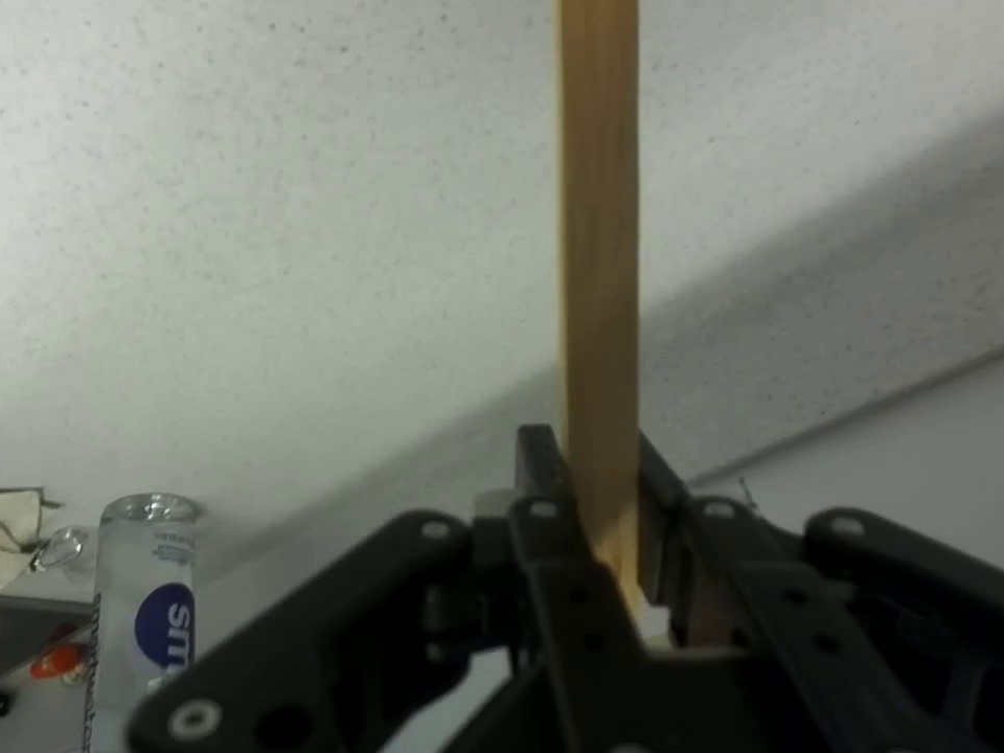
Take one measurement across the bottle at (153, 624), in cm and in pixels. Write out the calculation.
True size ≈ 7.1 cm
Edge pixels: (92, 621), (193, 627)
Size in pixels = √((193 − 92)² + (627 − 621)²) = 101 px
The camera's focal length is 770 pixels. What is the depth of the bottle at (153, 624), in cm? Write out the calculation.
Distance = focal length × true size / size in pixels = 770 × 7.1 / 101 = 54.1 cm
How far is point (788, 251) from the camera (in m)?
0.45
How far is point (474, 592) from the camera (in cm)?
12.0
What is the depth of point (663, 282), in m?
0.47
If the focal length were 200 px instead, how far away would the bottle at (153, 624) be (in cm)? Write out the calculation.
Distance = focal length × true size / size in pixels = 200 × 7.1 / 101 = 14.1 cm
